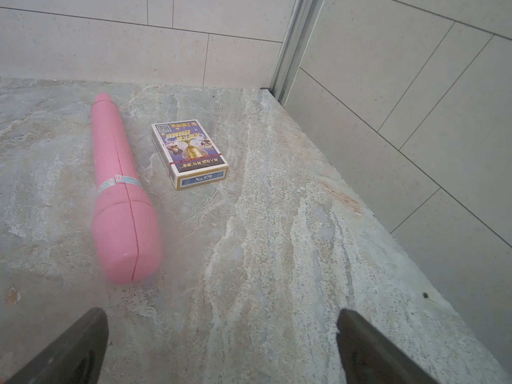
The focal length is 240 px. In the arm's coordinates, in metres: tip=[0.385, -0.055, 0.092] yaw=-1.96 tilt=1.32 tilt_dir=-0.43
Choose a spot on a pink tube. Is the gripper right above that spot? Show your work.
Pink tube: pixel (120, 193)
Spot straight below the gripper: (204, 372)
Offset right in the image ≈ -0.070 m
Offset up in the image ≈ 0.086 m
Image right, in the arm's axes = (cos(yaw), sin(yaw)) = (cos(-1.96), sin(-1.96)) = (-0.379, -0.925)
Image up, in the arm's axes = (-sin(yaw), cos(yaw)) = (0.925, -0.379)
Move = offset right · image right + offset up · image up = -0.070 · (-0.379, -0.925) + 0.086 · (0.925, -0.379) = (0.106, 0.032) m
Goal = tip + move = (0.385, -0.055) + (0.106, 0.032) = (0.491, -0.023) m
Distance to move = √(0.106² + 0.032²) = 0.111 m
Lined up (within 0.02 m)? 0.111 ≥ 0.02, so no
